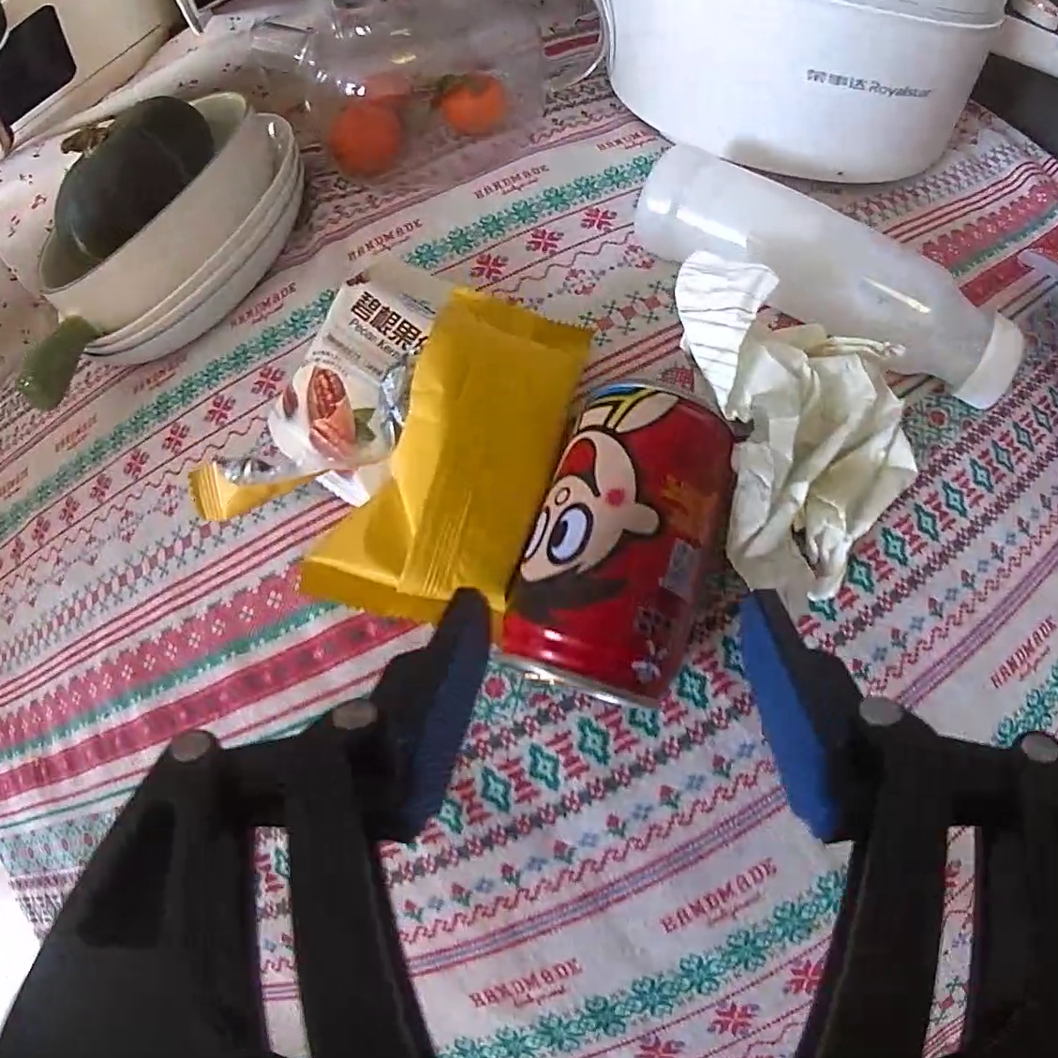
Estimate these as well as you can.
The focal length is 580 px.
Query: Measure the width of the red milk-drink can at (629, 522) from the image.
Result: about 1.9 inches
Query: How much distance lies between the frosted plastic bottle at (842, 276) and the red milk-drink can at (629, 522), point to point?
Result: about 4.9 inches
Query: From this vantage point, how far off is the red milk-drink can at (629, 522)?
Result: about 5.8 inches
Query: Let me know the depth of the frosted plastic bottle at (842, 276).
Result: about 7.6 inches
